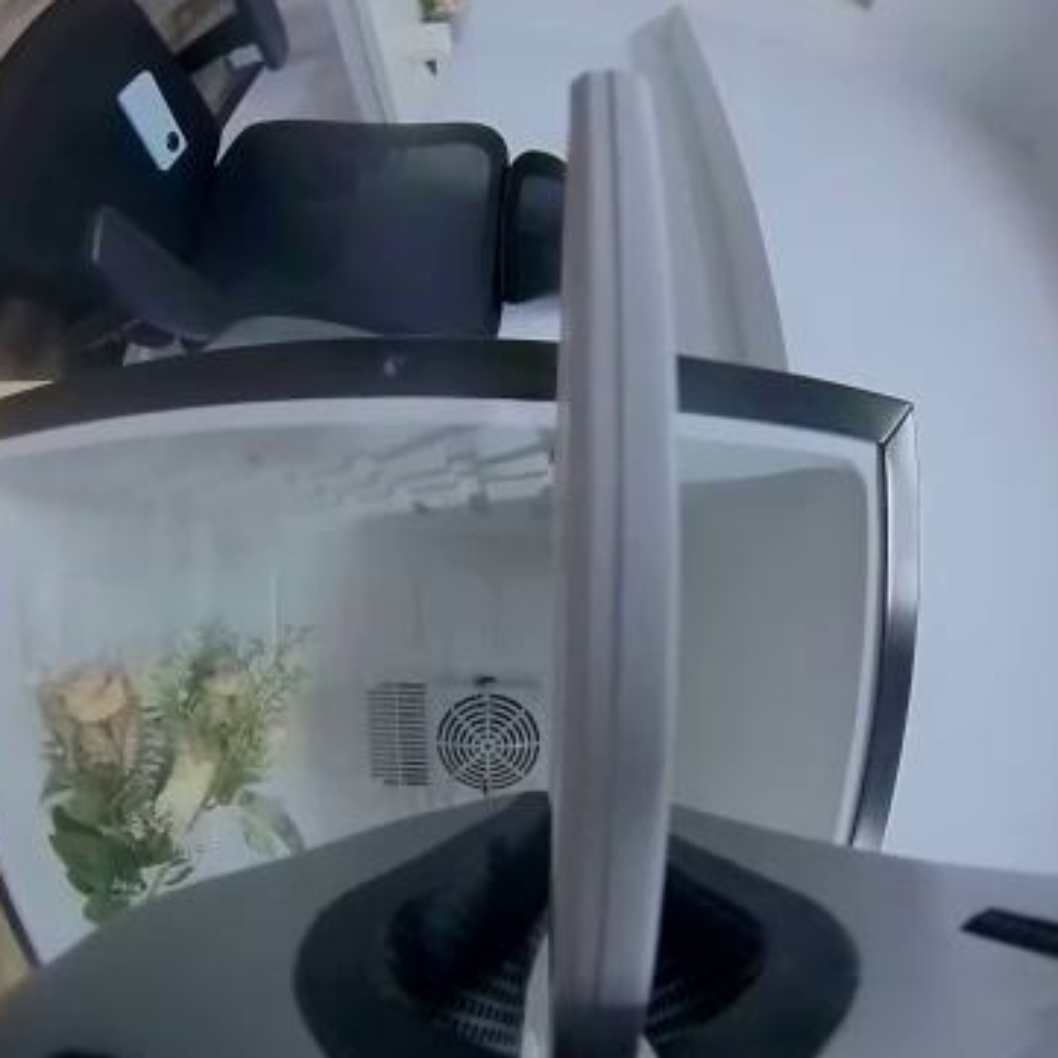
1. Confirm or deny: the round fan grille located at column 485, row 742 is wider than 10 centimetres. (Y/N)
N.
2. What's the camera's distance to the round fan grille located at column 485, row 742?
It's about 32.7 centimetres away.
